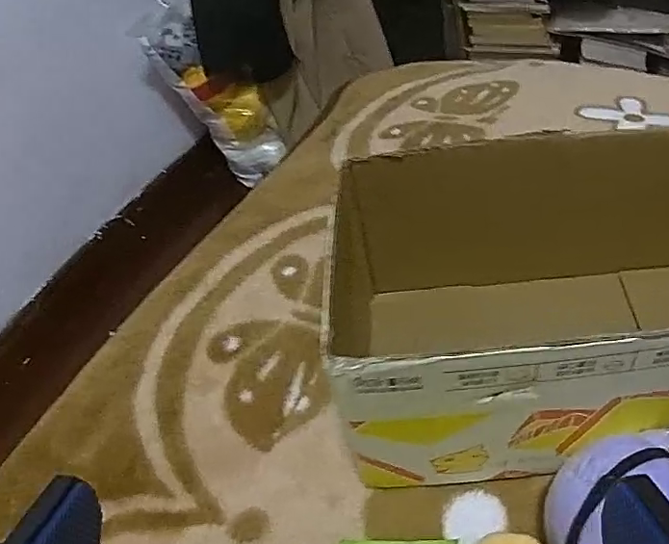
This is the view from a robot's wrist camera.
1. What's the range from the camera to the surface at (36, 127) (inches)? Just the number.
40.5
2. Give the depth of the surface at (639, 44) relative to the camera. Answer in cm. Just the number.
108.3
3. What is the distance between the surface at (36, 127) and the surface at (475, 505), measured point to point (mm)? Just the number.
1070
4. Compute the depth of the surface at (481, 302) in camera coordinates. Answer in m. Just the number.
0.370
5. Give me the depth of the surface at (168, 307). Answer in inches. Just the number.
17.7
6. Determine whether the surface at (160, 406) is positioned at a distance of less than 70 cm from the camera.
yes
